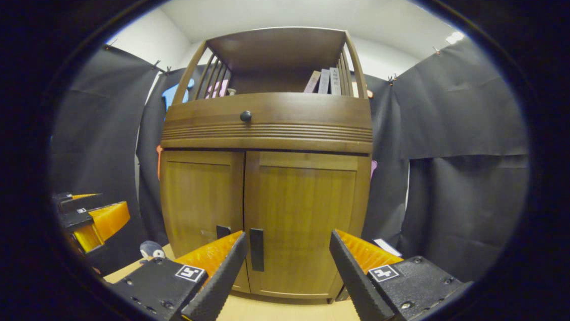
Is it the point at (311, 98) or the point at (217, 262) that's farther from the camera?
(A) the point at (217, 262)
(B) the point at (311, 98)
B
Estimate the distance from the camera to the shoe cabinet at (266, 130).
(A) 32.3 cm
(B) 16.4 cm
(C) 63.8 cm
A
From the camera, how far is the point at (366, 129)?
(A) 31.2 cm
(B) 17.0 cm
A
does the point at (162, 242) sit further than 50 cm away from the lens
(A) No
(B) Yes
B
